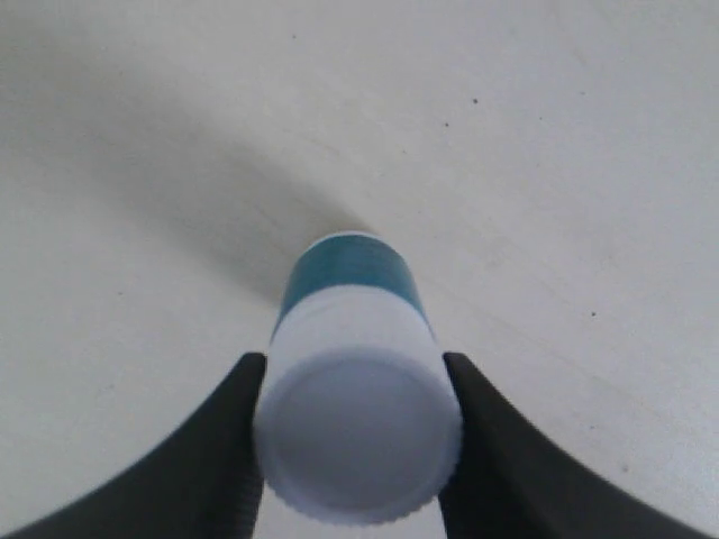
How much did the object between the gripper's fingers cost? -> Can't tell from the photo
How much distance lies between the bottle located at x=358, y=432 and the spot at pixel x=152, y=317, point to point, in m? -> 0.095m
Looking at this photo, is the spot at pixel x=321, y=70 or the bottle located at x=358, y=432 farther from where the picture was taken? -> Probably the spot at pixel x=321, y=70.
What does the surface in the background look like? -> Pale and flat, with small dark specks
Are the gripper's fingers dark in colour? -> Yes, they're dark
